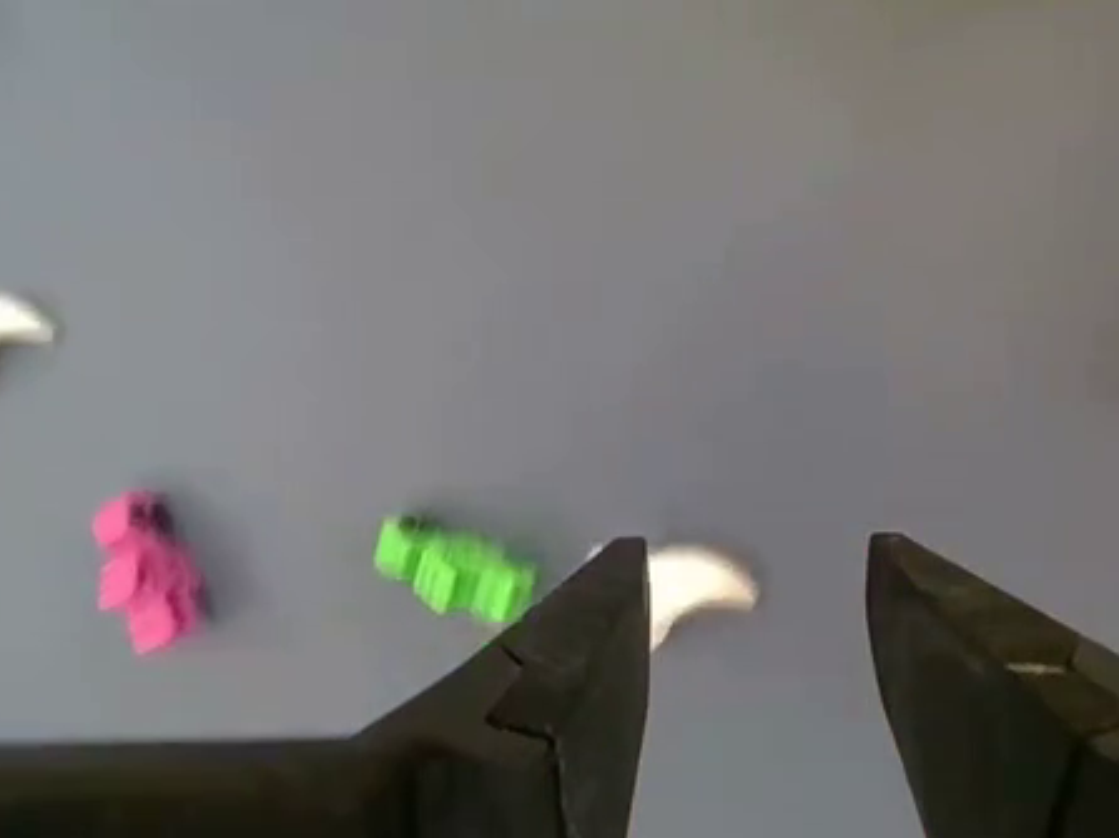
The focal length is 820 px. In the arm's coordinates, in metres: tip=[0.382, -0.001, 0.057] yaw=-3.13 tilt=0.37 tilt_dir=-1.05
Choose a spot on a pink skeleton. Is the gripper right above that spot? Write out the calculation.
Pink skeleton: pixel (149, 588)
Spot straight below the gripper: (784, 532)
Error right in the picture ≈ -0.134 m
Error up in the picture ≈ -0.013 m
Picture right, in the arm's axes = (cos(yaw), sin(yaw)) = (cos(-3.13), sin(-3.13)) = (-1.000, -0.012)
Picture up, in the arm's axes = (-sin(yaw), cos(yaw)) = (0.012, -1.000)
Move = error right · picture right + error up · picture up = -0.134 · (-1.000, -0.012) + (-0.013) · (0.012, -1.000) = (0.134, 0.015) m
Goal = tip + move = (0.382, -0.001) + (0.134, 0.015) = (0.516, 0.014) m
Distance to move = √(0.134² + 0.015²) = 0.135 m
Lined up (within 0.02 m)? 0.135 ≥ 0.02, so no
